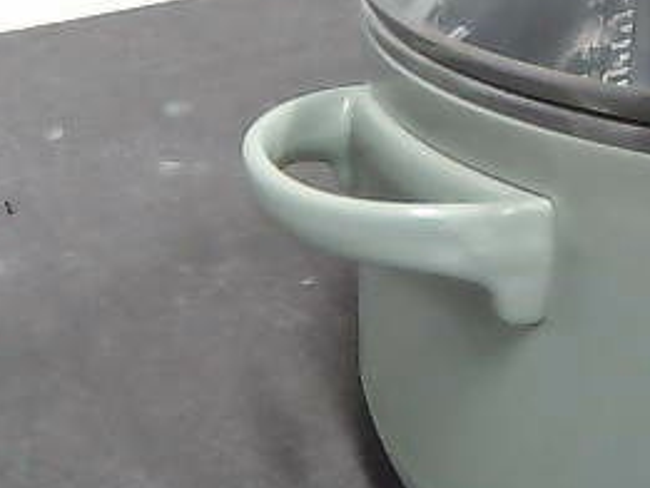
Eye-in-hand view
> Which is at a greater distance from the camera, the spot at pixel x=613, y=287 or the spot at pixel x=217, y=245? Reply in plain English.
It would be the spot at pixel x=217, y=245.
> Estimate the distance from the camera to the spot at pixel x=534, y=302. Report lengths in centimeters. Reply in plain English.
Looks like 20.9 cm.
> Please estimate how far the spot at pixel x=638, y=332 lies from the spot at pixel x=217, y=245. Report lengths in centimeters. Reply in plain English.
Close to 27.3 cm.
